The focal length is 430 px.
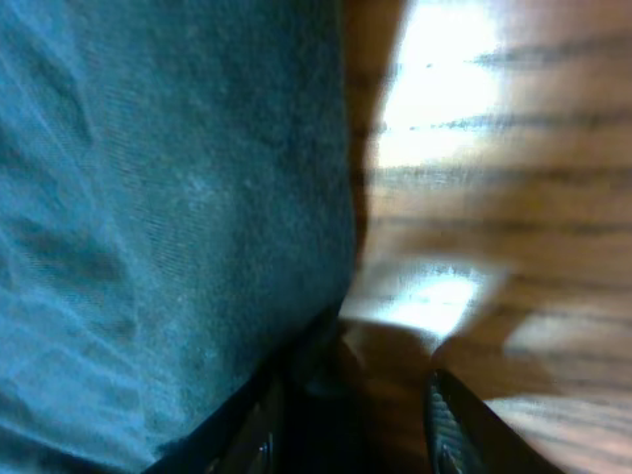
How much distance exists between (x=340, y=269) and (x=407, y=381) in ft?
0.105

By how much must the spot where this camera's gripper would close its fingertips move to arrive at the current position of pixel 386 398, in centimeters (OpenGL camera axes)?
(0.9, -0.5, -0.8)

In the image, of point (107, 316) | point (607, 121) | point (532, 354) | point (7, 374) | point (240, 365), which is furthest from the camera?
point (7, 374)

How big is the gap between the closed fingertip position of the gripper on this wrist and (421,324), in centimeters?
2.2

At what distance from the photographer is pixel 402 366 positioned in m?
0.096

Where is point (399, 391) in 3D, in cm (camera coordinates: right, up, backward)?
(2.0, -3.7, -10.0)

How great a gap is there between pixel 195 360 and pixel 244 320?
0.80 inches

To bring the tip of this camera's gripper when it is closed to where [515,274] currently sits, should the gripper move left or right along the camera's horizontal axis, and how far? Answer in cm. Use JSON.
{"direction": "right", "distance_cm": 2.8}

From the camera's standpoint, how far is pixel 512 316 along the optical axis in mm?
79

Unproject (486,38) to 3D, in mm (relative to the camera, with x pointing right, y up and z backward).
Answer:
(25, 29, -61)

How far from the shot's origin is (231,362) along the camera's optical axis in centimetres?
10.3

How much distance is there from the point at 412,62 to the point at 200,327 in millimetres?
73

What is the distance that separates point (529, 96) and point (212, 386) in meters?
0.094

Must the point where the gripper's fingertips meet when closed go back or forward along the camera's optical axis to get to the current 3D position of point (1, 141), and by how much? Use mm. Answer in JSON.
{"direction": "forward", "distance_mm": 20}

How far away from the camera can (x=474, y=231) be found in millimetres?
75

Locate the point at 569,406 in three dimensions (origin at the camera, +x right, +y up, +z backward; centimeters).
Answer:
(5.2, -3.5, -8.3)

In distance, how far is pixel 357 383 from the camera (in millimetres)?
105

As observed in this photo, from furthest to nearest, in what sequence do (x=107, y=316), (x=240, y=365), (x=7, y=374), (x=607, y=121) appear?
(x=7, y=374), (x=107, y=316), (x=240, y=365), (x=607, y=121)

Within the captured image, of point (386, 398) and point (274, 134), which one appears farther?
point (386, 398)

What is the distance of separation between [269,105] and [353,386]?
0.070 m

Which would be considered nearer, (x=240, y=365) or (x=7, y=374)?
(x=240, y=365)

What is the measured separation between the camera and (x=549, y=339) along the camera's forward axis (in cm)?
7.8

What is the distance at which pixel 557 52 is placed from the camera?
0.058m

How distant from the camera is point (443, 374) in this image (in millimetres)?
85

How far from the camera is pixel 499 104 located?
64mm

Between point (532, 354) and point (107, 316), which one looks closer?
point (532, 354)

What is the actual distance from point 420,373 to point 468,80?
63 mm
